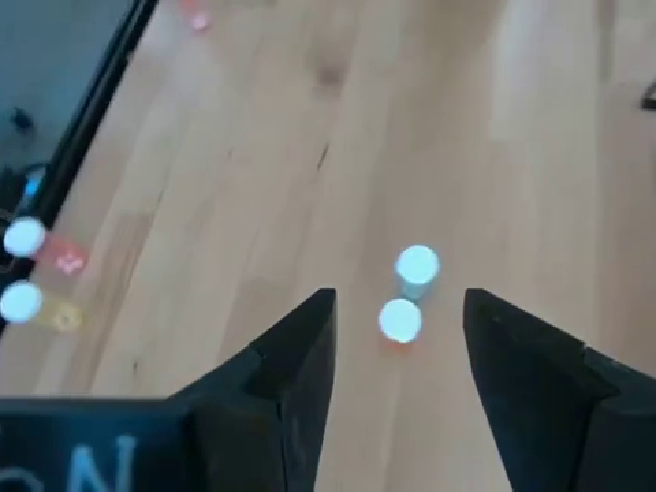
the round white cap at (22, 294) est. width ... 27 mm.
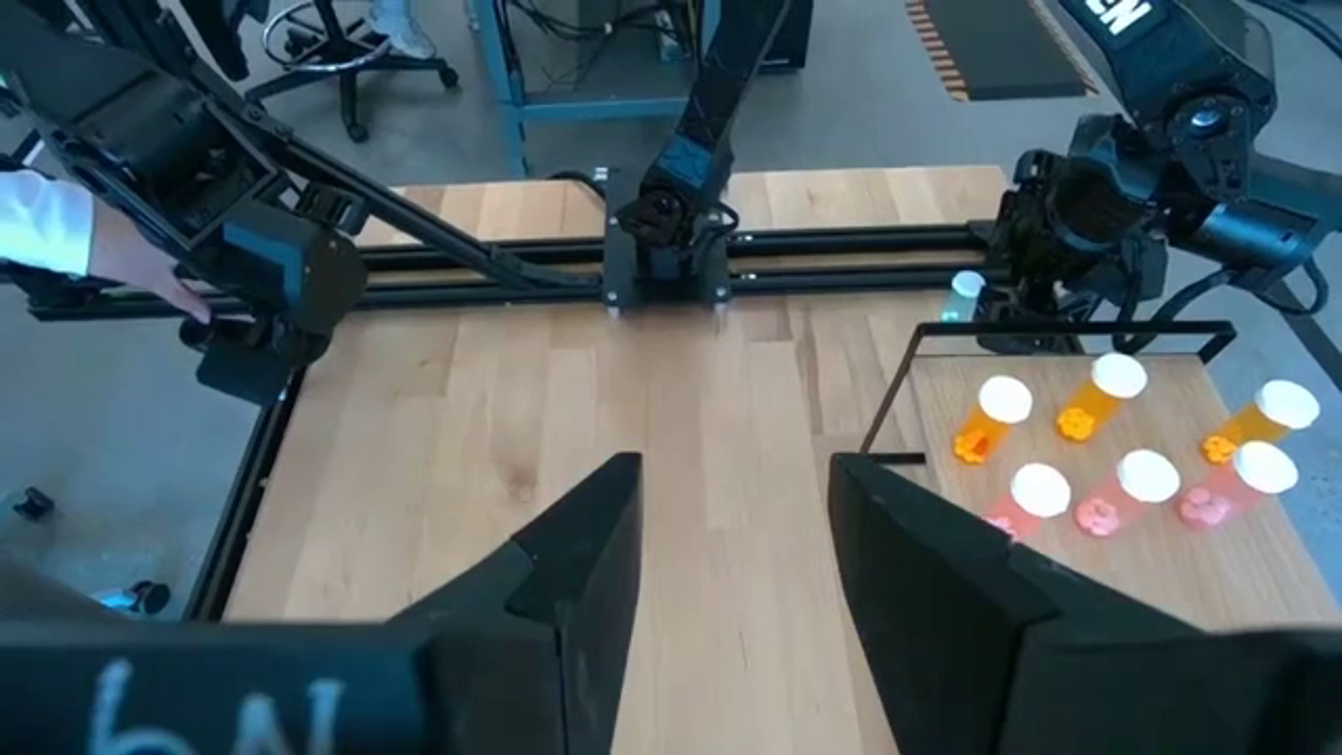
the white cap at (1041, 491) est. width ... 29 mm.
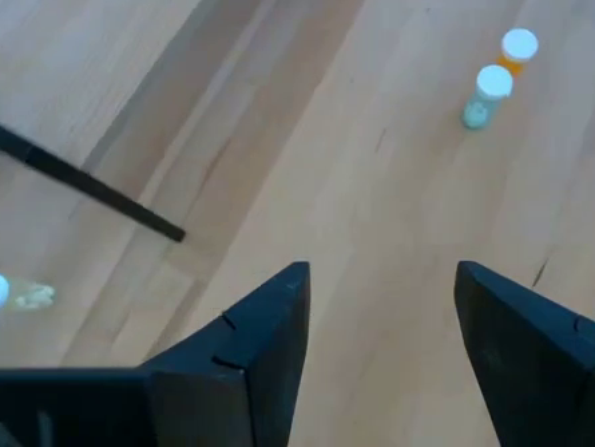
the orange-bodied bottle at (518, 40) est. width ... 34 mm.
